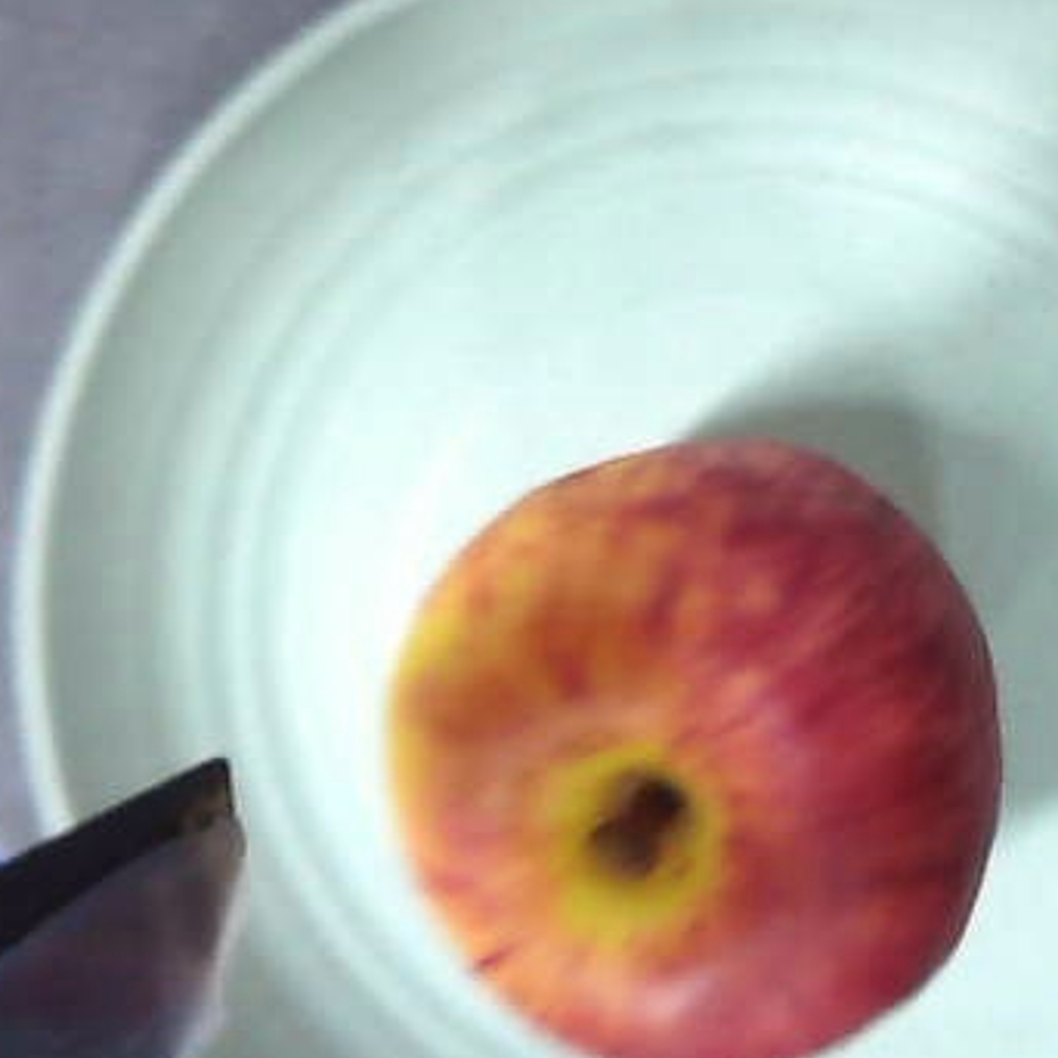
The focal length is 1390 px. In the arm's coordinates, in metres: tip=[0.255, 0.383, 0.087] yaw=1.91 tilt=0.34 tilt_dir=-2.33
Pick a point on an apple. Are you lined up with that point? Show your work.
Apple: at (688, 796)
Where the gripper would land: (719, 800)
Offset right in the image ≈ -0.003 m
Offset up in the image ≈ -0.001 m
Image right, in the arm's axes = (cos(yaw), sin(yaw)) = (cos(1.91), sin(1.91)) = (-0.333, 0.943)
Image up, in the arm's axes = (-sin(yaw), cos(yaw)) = (-0.943, -0.333)
Move = offset right × image right + offset up × image up = -0.003 × (-0.333, 0.943) + (-0.001) × (-0.943, -0.333) = (0.002, -0.002) m
Goal = tip + move = (0.255, 0.383) + (0.002, -0.002) = (0.257, 0.381) m
Distance to move = √(0.002² + (-0.002)²) = 0.003 m
Lined up (within 0.02 m)? 0.003 < 0.02, so yes
